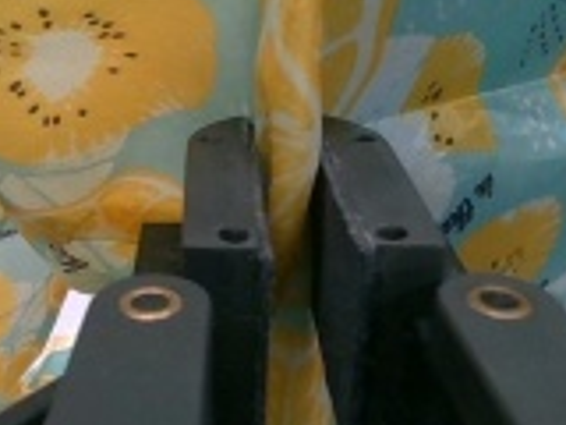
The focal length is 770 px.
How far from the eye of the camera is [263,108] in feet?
0.318

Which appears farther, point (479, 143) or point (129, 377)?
point (479, 143)

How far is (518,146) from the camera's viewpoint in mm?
148

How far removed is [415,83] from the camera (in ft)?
0.413

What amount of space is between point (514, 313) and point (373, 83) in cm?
5.5

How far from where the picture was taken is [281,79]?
9.4 cm

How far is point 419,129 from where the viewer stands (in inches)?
5.21

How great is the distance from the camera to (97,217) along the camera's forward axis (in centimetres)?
12.2

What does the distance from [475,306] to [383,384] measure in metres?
0.015

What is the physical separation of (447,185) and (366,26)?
0.042 metres

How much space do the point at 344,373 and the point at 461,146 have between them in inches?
2.65

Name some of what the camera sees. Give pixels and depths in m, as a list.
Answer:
- bag (440, 15): 0.120 m

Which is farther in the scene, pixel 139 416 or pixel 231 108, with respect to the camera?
pixel 231 108

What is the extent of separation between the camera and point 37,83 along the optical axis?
0.111 metres

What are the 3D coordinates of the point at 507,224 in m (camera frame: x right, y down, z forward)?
(0.044, 0.002, 0.159)

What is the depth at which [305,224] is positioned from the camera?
97mm

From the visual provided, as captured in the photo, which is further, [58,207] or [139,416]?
[58,207]

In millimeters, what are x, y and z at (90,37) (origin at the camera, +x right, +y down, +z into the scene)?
(-28, -25, 106)
